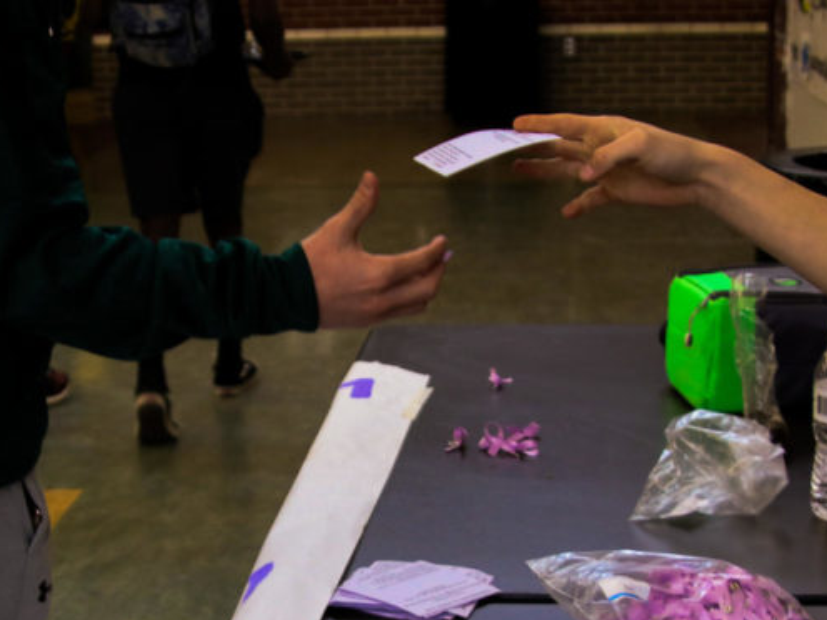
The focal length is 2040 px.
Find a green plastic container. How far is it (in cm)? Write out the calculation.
Pixel: (702, 342)
Edges: (692, 274), (711, 409)
Span in pixels = √((711 - 692)² + (409 - 274)²) = 136 px
Physical span ≈ 15.1 cm
Depth = focal length × physical span / span in pixels = 2040 × 15.1 / 136 = 226.5 cm
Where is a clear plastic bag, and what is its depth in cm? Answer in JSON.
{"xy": [684, 614], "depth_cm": 174.3}
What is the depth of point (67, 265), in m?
1.663
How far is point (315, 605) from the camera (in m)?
1.879
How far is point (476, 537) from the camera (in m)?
2.007
